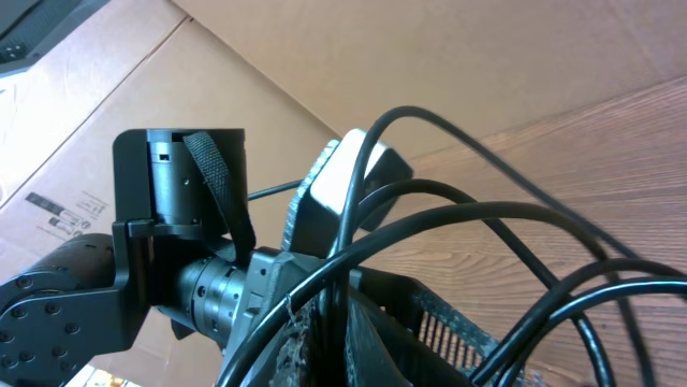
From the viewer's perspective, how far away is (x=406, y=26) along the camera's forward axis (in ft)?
1.815

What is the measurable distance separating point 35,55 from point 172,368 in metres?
3.333

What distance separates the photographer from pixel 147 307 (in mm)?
204

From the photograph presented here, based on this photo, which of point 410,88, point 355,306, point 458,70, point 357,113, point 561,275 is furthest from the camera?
point 357,113

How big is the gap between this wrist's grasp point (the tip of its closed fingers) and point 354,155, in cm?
9.2

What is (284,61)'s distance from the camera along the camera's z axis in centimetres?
80.3

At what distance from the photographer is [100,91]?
2.655ft

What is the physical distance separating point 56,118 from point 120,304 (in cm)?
80.9

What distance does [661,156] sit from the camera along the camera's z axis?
38.8 centimetres

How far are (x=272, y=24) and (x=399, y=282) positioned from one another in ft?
2.166

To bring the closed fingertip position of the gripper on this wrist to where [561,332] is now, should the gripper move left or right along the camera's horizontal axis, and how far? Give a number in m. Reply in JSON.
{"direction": "right", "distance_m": 0.238}

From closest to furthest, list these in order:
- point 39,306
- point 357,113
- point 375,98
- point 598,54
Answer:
1. point 39,306
2. point 598,54
3. point 375,98
4. point 357,113

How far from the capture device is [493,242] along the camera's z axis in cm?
52.1

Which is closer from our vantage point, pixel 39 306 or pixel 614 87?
pixel 39 306

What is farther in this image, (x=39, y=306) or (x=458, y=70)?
(x=458, y=70)

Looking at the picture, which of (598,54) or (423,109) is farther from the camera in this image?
(423,109)

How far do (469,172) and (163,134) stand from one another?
1.933 ft

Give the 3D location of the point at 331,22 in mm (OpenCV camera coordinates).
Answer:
(-17, -304, 624)

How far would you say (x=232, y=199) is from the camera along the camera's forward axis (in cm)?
19.7

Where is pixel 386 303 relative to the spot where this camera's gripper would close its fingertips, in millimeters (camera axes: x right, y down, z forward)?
(28, 33, 115)

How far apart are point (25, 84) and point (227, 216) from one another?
2.840 ft

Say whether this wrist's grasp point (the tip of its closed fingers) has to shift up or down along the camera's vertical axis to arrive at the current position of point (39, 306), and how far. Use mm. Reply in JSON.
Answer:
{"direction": "down", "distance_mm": 22}

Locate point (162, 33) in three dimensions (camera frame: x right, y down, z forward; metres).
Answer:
(-0.458, -0.406, 0.890)

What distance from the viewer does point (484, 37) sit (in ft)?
1.650

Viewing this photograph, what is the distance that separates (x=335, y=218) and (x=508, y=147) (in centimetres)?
53.6

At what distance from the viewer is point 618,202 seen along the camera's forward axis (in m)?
0.399

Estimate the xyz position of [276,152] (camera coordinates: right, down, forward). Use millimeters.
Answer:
(-181, -111, 982)
